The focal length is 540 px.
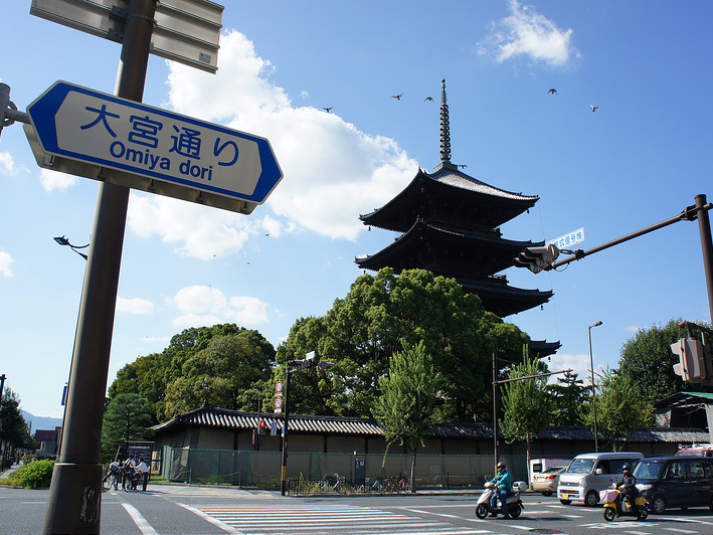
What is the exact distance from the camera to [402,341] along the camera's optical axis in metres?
32.0

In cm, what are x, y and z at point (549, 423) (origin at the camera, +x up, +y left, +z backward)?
(-1091, -1348, -3714)

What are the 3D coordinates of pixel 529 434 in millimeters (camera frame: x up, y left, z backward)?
(-10355, -10708, -32966)

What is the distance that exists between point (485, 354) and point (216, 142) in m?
35.7

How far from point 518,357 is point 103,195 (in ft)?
132

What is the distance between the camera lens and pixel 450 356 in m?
35.3

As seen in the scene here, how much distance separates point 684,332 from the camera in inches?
1964

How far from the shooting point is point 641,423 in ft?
123

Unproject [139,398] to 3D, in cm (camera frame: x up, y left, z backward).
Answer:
(-909, 1501, -3765)

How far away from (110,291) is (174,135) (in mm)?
1089

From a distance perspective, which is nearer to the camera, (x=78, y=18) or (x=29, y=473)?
(x=78, y=18)

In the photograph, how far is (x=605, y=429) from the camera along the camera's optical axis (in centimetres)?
3617

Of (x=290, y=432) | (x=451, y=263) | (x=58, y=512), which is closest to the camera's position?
(x=58, y=512)

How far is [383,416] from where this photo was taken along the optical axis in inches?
1187

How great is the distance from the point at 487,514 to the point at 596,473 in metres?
7.79

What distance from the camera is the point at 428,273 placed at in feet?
129

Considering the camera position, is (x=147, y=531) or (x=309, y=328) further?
(x=309, y=328)

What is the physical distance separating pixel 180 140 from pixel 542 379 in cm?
3310

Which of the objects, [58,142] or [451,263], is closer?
[58,142]

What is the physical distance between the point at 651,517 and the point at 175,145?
18.9 metres

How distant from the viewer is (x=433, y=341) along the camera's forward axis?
35247 mm

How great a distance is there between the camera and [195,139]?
12.0 ft

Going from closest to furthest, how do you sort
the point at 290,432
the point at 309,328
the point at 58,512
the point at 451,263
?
1. the point at 58,512
2. the point at 290,432
3. the point at 309,328
4. the point at 451,263
